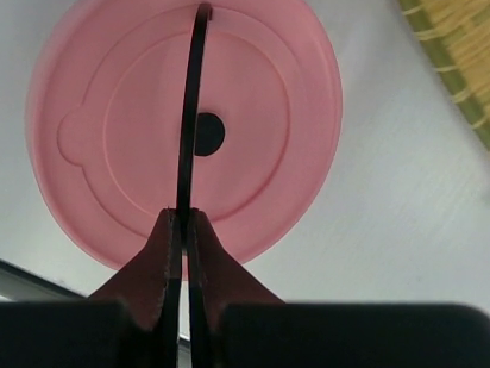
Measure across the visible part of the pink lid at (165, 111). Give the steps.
True size ≈ 11.5 cm
Edges: (28, 118), (340, 103)
Size in the image = √((340 - 28)² + (118 - 103)²) = 312 px
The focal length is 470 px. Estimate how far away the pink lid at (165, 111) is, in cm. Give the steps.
Distance from the camera = focal length × true size / size in the image = 470 × 11.5 / 312 = 17.3 cm
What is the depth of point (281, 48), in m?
0.172
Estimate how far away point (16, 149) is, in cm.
25.9
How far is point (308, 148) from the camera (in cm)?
18.4
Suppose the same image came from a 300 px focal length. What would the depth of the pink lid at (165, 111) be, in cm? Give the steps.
Distance from the camera = focal length × true size / size in the image = 300 × 11.5 / 312 = 11.1 cm
